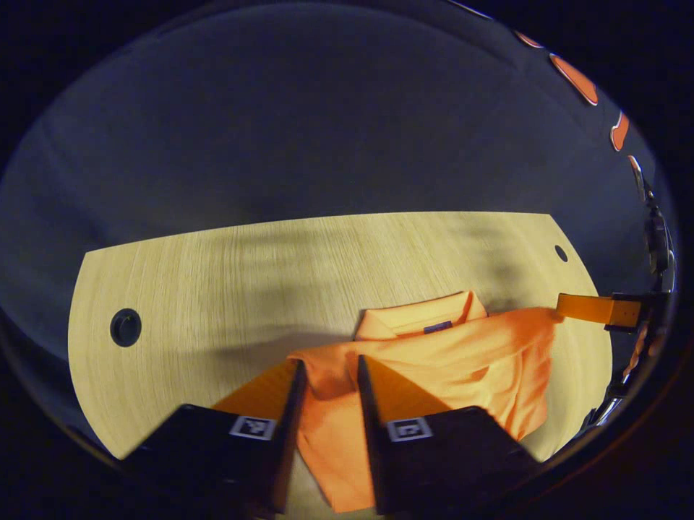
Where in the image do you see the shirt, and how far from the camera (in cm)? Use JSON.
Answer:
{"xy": [447, 347], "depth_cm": 22.8}

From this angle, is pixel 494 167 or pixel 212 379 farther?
pixel 494 167

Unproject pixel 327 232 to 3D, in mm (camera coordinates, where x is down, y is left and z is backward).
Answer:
(-45, 27, -325)

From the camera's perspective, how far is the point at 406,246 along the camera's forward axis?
0.337 metres

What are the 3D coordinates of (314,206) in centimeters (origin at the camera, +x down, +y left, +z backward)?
(-8.3, 4.3, -30.8)

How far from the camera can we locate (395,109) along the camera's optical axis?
0.177 m

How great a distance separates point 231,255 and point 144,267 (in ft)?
0.455

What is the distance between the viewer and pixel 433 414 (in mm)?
68

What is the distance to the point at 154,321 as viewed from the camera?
0.196m

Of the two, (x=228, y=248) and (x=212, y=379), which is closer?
(x=212, y=379)

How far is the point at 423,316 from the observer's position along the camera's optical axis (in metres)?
0.264

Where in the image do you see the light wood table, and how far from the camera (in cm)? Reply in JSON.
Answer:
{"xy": [216, 274], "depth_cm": 25.3}

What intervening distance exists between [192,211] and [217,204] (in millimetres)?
38

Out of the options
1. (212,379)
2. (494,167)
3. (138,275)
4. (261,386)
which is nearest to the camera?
(261,386)

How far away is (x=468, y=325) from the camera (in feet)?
0.810

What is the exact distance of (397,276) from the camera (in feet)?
0.989

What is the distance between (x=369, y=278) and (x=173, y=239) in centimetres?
28.7

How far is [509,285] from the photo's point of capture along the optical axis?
0.326 metres

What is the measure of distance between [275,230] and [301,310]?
0.135 meters
